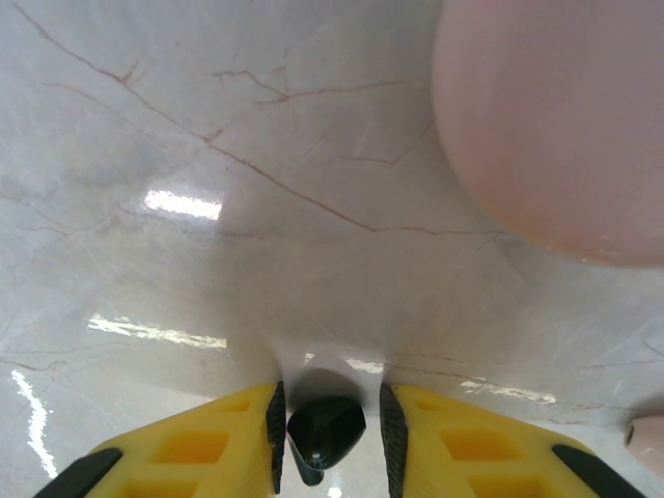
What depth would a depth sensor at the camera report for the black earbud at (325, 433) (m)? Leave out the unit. 0.086
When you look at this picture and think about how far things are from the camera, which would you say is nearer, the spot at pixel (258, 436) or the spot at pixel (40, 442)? spot at pixel (258, 436)
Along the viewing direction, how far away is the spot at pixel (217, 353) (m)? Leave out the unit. 0.088
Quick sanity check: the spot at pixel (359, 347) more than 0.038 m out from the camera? yes
